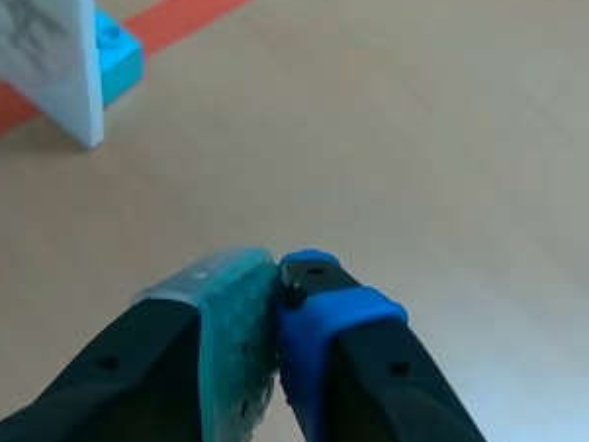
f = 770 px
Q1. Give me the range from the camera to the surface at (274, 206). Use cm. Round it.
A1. 29

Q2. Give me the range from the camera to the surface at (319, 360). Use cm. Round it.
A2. 10

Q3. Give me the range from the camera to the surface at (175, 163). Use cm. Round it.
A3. 30

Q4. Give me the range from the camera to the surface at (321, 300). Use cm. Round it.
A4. 11

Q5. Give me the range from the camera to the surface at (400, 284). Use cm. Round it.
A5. 28

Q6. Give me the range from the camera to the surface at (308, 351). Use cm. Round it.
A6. 11

